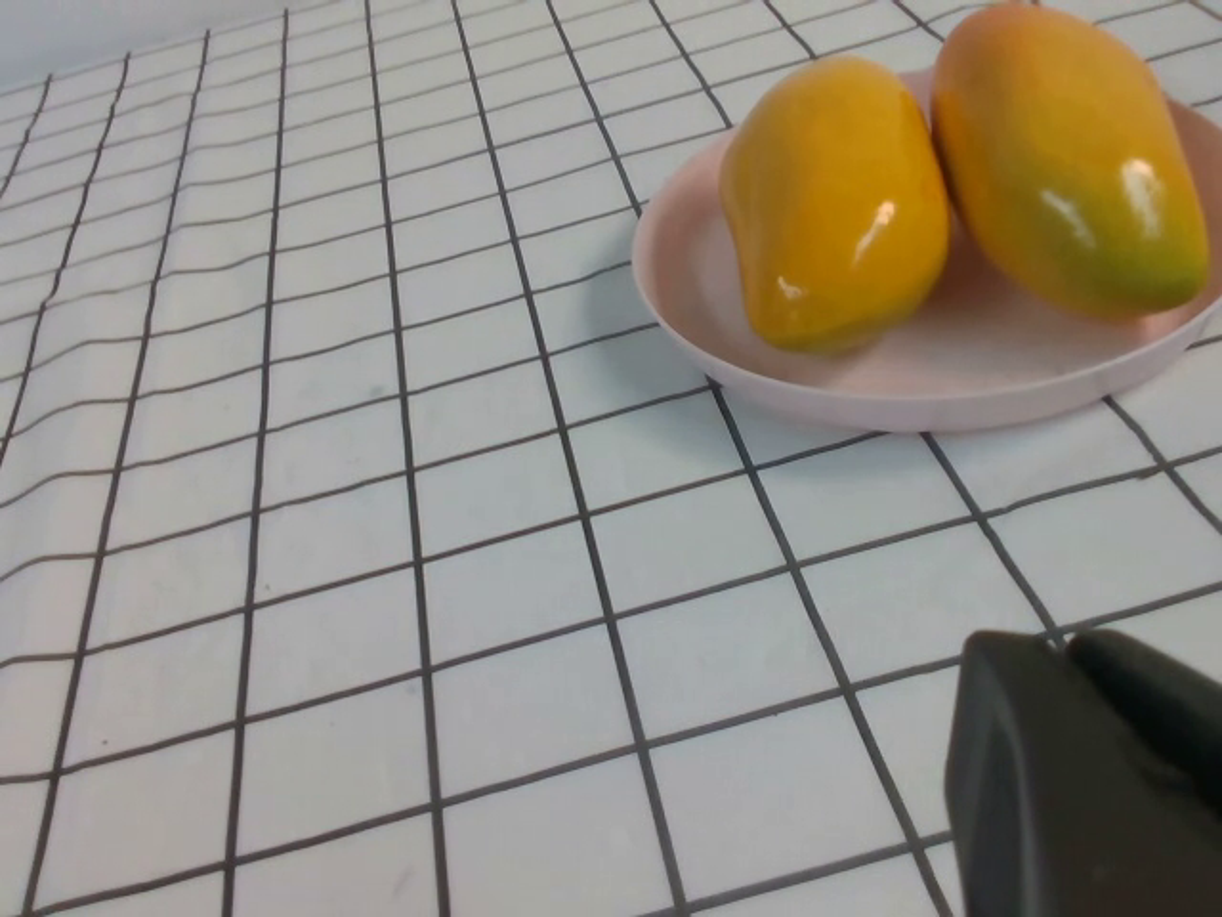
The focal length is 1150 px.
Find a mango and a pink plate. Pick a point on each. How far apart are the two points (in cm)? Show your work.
Mango: pixel (833, 191), depth ≈ 31.6 cm
Pink plate: pixel (986, 358), depth ≈ 33.3 cm
Difference across the image ≈ 6.4 cm
Depth difference = 33.3 − 31.6 = 1.7 cm
Distance = √(difference across the image² + depth difference²) = √(6.4² + 1.7²) = 6.6 cm
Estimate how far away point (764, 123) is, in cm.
35.1
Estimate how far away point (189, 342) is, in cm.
43.8
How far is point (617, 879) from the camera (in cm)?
24.2
